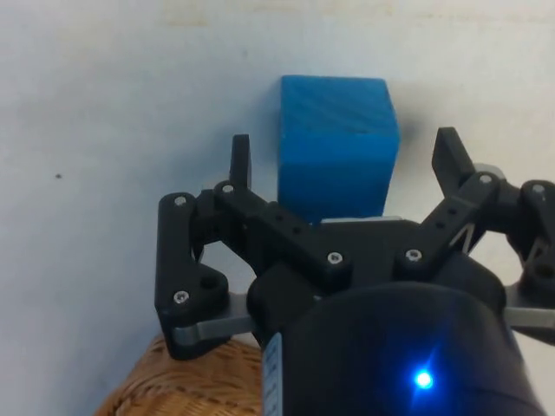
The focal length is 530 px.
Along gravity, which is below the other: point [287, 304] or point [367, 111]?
It's point [367, 111].
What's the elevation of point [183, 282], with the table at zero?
It's 13.4 cm up.
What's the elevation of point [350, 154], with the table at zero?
Its height is 5.5 cm.
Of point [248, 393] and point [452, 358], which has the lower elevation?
It's point [248, 393].
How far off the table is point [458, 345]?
Its height is 16.8 cm.
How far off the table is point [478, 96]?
It's 0.0 cm up.
